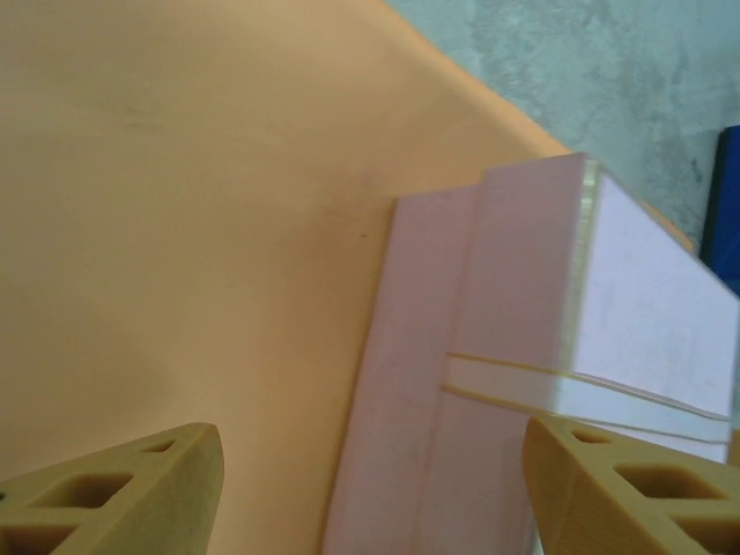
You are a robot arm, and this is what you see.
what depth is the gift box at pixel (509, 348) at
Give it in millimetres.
Depth: 108 millimetres.
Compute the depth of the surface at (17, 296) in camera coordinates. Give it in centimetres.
About 9.3 centimetres from the camera.
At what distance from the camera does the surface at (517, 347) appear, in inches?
Estimated at 4.2 inches.
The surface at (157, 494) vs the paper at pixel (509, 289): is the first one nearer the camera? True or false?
True
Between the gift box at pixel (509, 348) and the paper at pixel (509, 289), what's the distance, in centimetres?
Roughly 1.4 centimetres.
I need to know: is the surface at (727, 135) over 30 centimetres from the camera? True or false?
True
